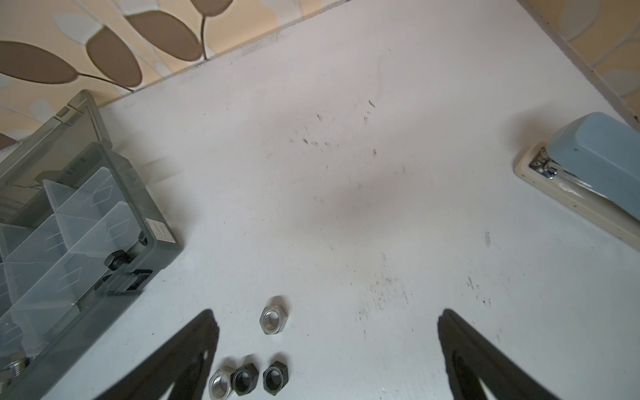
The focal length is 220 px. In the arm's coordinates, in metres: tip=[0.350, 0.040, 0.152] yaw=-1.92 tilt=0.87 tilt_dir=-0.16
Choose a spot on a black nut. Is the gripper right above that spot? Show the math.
Black nut: at (276, 374)
Going straight down, the gripper lands at: (356, 307)
Gap right in the picture: about -0.079 m
Gap up in the picture: about -0.057 m
Picture right, in the arm's axes = (cos(yaw), sin(yaw)) = (cos(-1.92), sin(-1.92)) = (-0.342, -0.940)
Picture up, in the arm's axes = (-sin(yaw), cos(yaw)) = (0.940, -0.342)
Move = gap right * picture right + gap up * picture up = -0.079 * (-0.342, -0.940) + (-0.057) * (0.940, -0.342) = (-0.027, 0.094) m
Goal = tip + move = (0.350, 0.040) + (-0.027, 0.094) = (0.323, 0.134) m
Distance to move = sqrt((-0.027)^2 + 0.094^2) = 0.098 m
Lined up (within 0.02 m)? 0.098 >= 0.02, so no
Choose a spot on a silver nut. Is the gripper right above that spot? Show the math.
Silver nut: at (274, 314)
Going straight down, the gripper lands at: (356, 307)
Gap right in the picture: about -0.086 m
Gap up in the picture: about -0.008 m
Picture right, in the arm's axes = (cos(yaw), sin(yaw)) = (cos(-1.92), sin(-1.92)) = (-0.342, -0.940)
Picture up, in the arm's axes = (-sin(yaw), cos(yaw)) = (0.940, -0.342)
Move = gap right * picture right + gap up * picture up = -0.086 * (-0.342, -0.940) + (-0.008) * (0.940, -0.342) = (0.022, 0.084) m
Goal = tip + move = (0.350, 0.040) + (0.022, 0.084) = (0.372, 0.124) m
Distance to move = sqrt(0.022^2 + 0.084^2) = 0.087 m
Lined up (within 0.02 m)? 0.087 >= 0.02, so no
